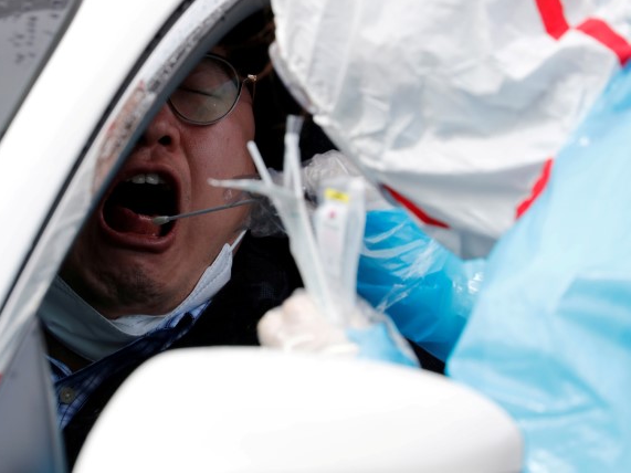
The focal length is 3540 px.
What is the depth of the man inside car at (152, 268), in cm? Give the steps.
Endpoints: (264, 18), (68, 461)
Physical span ≈ 31.5 cm
Span in the image = √((264 − 68)² + (461 − 18)²) = 484 px
Distance = focal length × physical span / span in the image = 3540 × 31.5 / 484 = 230.4 cm
